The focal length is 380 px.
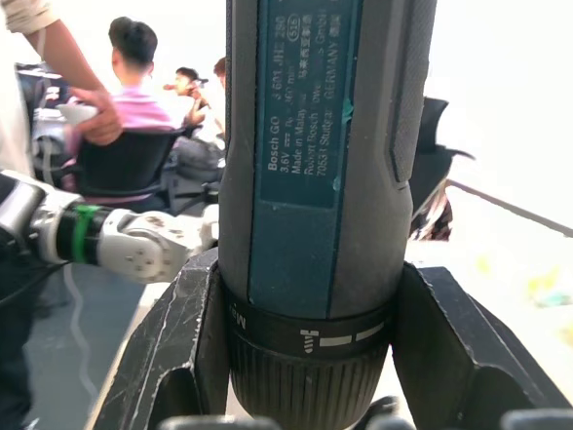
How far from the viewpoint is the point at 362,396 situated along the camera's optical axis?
8.6 cm

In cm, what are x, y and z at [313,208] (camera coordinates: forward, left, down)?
(6.5, -0.4, -0.1)

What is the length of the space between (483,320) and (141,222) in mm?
329

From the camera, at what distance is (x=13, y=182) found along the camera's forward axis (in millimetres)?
335

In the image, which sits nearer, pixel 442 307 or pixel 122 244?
pixel 442 307

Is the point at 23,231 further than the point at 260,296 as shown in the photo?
Yes

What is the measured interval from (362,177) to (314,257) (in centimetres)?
1.6

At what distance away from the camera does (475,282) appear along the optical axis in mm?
613

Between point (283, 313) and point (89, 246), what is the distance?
1.066 feet

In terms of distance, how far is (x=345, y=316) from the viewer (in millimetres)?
71

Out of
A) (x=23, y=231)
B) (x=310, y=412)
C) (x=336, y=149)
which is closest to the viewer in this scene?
(x=336, y=149)

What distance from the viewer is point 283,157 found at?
6.3cm

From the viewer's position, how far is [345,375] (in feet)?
0.257

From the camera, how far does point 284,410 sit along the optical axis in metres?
0.083

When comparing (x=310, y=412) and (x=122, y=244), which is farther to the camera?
(x=122, y=244)

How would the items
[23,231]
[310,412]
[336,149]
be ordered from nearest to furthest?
[336,149] < [310,412] < [23,231]

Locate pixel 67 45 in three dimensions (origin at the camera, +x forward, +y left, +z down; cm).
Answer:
(75.7, 44.2, -34.3)

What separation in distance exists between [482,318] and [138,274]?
1.069ft

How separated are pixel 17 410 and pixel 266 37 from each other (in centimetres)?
104.4

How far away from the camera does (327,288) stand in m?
0.069

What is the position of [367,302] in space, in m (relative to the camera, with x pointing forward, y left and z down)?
(0.072, -0.015, 0.016)

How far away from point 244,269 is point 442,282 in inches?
1.50

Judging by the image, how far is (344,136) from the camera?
0.061 m
